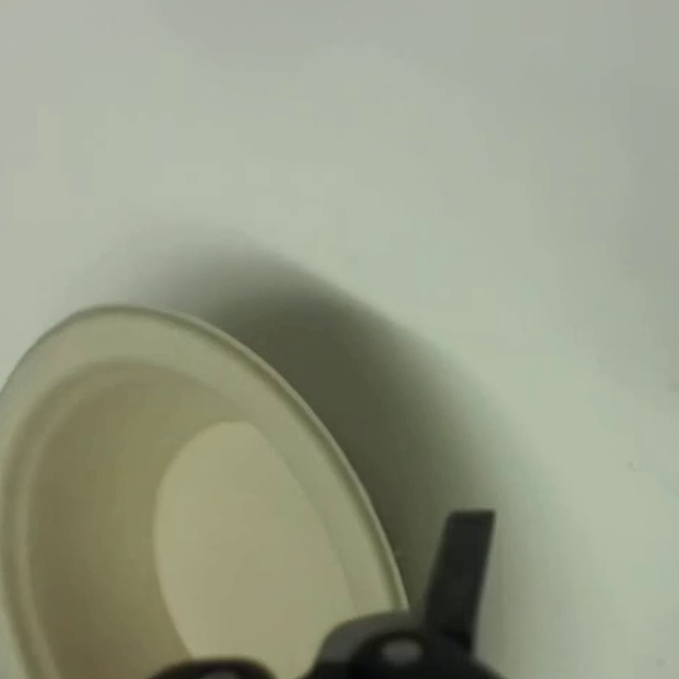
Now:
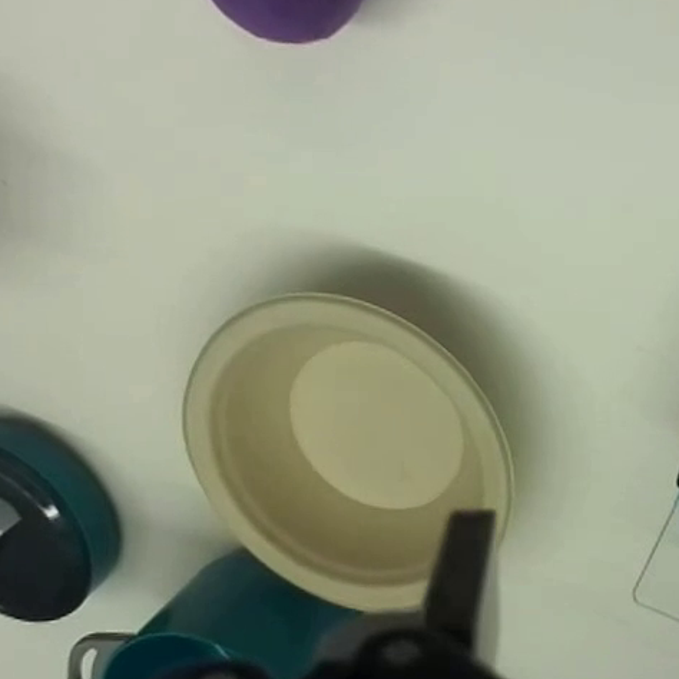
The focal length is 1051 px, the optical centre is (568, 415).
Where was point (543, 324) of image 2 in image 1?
[542, 452]
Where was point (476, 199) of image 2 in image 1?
[464, 204]
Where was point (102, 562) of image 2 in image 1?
out of view
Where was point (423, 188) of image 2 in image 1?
[385, 175]
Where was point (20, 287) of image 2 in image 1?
out of view
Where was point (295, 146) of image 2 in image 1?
[217, 89]
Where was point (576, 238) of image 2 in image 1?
[621, 296]
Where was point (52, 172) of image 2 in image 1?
out of view
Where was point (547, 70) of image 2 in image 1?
out of view
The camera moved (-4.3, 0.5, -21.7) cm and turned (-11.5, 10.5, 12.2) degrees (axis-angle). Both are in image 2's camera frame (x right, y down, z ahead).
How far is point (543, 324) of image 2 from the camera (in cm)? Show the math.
Match in image 1: (542, 452)
Lens distortion: small
Without the rotation = (542, 452) rotated by (11.5, -10.5, -12.2) degrees = (331, 265)
Disparity in x = 331 - 543 = -212 px
Pixels from centre = 331 - 568 = -237 px
Depth = (focal length * move right - pixels from centre * move ahead) / disparity = (1051 * (-4.3) - (-237) * (-21.7)) / (-212) = (-4519.3 - 5142.9) / (-212) = -9662.2 / (-212) = 45.6 cm
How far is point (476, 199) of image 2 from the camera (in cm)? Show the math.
Match in image 1: (464, 204)
Lens distortion: small
Without the rotation = (464, 204) rotated by (11.5, -10.5, -12.2) degrees = (180, 11)
Disparity in x = 180 - 476 = -296 px
Pixels from centre = 180 - 568 = -388 px
Depth = (focal length * move right - pixels from centre * move ahead) / disparity = (1051 * (-4.3) - (-388) * (-21.7)) / (-296) = (-4519.3 - 8419.6) / (-296) = -12938.9 / (-296) = 43.7 cm
